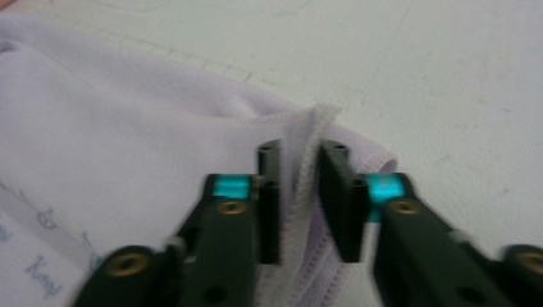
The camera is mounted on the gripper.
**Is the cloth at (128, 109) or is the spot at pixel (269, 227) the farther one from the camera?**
Of the cloth at (128, 109) and the spot at pixel (269, 227), the camera is farther from the cloth at (128, 109).

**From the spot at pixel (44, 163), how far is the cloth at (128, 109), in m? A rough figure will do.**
The direct distance between the spot at pixel (44, 163) and the cloth at (128, 109) works out to 0.06 m.

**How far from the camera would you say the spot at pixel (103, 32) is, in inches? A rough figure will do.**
Along the camera's viewing axis, the spot at pixel (103, 32) is 10 in out.

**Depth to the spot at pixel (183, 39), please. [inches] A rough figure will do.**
Along the camera's viewing axis, the spot at pixel (183, 39) is 9 in out.

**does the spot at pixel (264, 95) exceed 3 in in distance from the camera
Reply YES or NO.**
YES

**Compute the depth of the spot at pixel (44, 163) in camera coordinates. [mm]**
The estimated depth of the spot at pixel (44, 163) from the camera is 168 mm.

